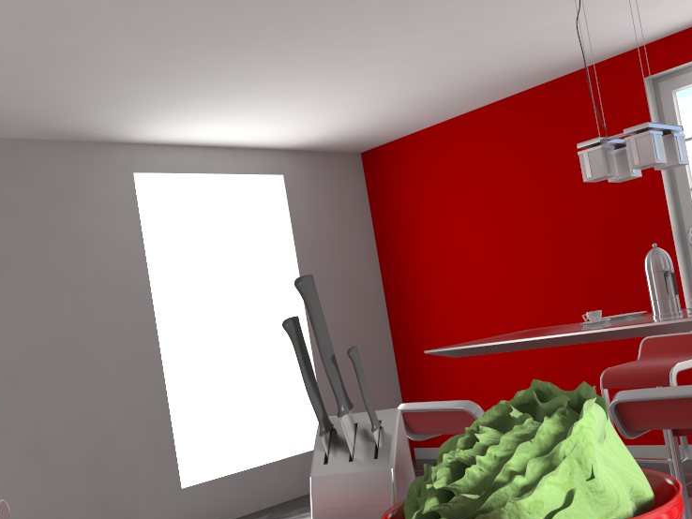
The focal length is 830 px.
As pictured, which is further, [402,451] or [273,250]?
[273,250]

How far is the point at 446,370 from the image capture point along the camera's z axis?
6539 millimetres

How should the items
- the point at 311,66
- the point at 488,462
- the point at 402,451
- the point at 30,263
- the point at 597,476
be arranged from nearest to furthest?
the point at 597,476 < the point at 488,462 < the point at 402,451 < the point at 311,66 < the point at 30,263

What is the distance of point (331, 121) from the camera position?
19.2 feet

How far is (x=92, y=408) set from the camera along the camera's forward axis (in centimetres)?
502

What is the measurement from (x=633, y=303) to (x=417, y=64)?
2.10 metres

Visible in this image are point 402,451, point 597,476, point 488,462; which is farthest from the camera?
point 402,451

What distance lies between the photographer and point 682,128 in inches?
131

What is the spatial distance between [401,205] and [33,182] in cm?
293

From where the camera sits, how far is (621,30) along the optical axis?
490 cm

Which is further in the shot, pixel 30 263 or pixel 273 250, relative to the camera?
pixel 273 250

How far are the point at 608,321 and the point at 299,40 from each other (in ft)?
6.59

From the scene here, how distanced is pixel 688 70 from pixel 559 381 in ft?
7.22

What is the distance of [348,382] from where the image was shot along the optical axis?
6.51 m

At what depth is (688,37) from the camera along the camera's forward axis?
200 inches

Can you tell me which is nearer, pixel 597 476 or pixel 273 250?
pixel 597 476

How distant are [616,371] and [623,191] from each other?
1.69 m

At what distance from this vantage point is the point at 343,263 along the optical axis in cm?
671

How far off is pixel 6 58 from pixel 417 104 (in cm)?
287

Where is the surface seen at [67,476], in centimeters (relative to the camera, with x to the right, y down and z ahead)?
(-164, 128, 484)

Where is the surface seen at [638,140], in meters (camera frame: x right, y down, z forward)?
(1.10, -0.45, 3.16)

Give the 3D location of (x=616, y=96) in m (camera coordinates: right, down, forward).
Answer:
(1.74, -1.05, 5.42)

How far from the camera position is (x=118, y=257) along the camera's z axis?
210 inches
